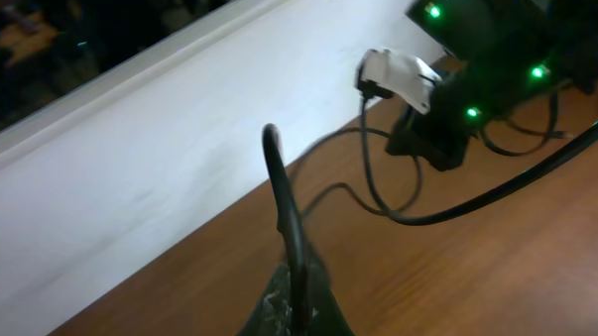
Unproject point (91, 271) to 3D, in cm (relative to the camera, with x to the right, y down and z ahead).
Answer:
(-44.0, 21.9, 68.5)

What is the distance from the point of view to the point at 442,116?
293 millimetres

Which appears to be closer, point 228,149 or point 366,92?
point 366,92

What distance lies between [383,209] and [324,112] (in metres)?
0.280

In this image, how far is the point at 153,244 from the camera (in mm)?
735

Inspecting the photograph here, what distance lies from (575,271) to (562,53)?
486 mm

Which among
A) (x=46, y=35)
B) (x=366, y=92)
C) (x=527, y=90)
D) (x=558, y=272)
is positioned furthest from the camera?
(x=46, y=35)

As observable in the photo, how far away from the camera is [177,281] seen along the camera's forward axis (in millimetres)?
705

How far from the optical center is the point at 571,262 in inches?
20.39

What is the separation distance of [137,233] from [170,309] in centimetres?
17.5

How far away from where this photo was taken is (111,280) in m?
0.725

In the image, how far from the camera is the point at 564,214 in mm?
567

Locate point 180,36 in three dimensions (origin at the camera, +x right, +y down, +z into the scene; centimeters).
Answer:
(-20.2, -22.6, 55.1)

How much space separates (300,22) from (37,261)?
67.4cm

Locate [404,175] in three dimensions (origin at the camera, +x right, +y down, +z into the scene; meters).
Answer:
(0.235, 0.018, 0.716)

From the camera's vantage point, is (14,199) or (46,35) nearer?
(14,199)

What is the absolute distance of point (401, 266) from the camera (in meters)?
0.592

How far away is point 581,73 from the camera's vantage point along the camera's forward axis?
0.639 ft

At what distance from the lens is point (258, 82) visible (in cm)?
64.8

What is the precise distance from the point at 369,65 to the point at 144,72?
0.388 metres

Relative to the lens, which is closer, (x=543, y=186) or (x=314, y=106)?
(x=543, y=186)

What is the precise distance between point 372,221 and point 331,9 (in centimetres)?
44.0

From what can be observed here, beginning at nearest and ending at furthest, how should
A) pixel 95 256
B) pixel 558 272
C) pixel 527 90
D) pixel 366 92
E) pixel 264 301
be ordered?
pixel 264 301
pixel 527 90
pixel 366 92
pixel 558 272
pixel 95 256
